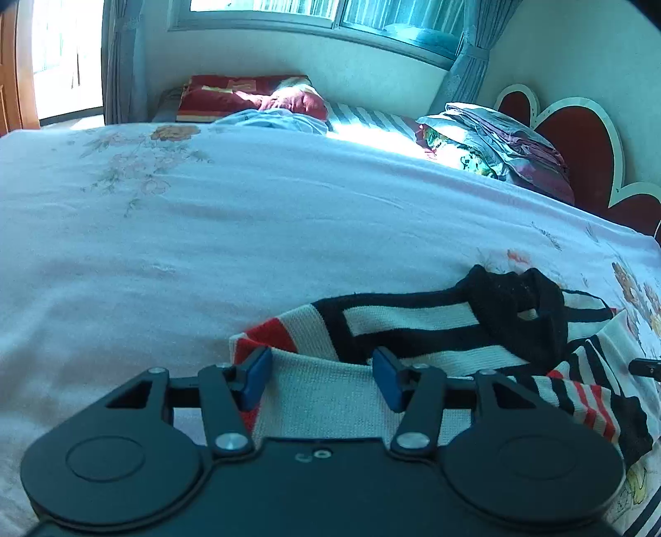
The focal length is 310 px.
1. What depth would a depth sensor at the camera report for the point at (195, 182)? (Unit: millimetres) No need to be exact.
About 255 mm.
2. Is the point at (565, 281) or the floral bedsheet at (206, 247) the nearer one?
The floral bedsheet at (206, 247) is the nearer one.
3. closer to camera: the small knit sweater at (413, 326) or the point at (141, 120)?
The small knit sweater at (413, 326) is nearer the lens.
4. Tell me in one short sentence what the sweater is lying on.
The sweater is lying on the bed, on top of the floral sheet.
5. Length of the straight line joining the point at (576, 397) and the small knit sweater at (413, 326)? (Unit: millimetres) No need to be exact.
It's about 148 mm.
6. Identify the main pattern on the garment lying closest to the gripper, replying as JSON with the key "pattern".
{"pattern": "striped"}
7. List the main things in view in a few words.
Bed, sweater, pillow, folded bedding, headboard, curtains, window, gripper
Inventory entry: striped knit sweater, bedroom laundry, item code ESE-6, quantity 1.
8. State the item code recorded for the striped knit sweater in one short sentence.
The item code for the striped knit sweater is ESE-6.
